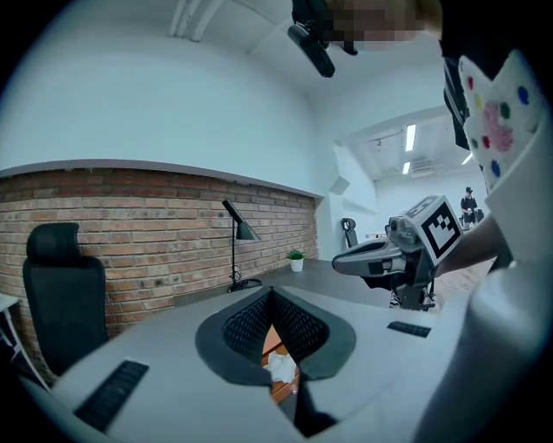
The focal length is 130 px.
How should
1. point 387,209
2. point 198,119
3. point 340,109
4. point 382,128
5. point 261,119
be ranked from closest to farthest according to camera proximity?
point 198,119 < point 261,119 < point 382,128 < point 340,109 < point 387,209

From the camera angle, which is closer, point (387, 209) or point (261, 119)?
point (261, 119)

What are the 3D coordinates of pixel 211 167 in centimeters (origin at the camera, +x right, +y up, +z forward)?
(-35.8, 29.5, 64.7)

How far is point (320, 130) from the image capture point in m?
1.57

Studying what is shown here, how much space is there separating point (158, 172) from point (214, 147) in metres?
0.35

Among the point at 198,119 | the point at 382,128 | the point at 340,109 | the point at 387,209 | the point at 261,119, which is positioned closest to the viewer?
the point at 198,119

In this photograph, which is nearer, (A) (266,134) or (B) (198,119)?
(B) (198,119)

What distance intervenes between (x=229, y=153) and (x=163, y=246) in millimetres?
657

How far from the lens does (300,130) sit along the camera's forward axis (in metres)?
1.33

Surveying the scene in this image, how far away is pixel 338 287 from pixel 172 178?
1.12m

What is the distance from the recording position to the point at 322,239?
153.6cm

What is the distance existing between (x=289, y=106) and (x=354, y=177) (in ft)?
7.46

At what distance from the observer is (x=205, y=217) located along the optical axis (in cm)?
73.3

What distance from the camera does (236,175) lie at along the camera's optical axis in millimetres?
772

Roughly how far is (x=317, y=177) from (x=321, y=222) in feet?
1.78

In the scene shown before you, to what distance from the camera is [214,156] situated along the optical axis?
66.3 cm

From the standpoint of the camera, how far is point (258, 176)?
86.5 cm

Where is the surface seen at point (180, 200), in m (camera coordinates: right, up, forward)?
(-0.542, 0.121, 0.641)

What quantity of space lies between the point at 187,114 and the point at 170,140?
0.21 m

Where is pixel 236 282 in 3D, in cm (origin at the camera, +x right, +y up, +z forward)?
(-23.7, -36.6, 72.0)

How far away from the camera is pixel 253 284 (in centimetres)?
75.8

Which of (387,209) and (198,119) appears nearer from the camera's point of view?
(198,119)

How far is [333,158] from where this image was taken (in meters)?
1.42
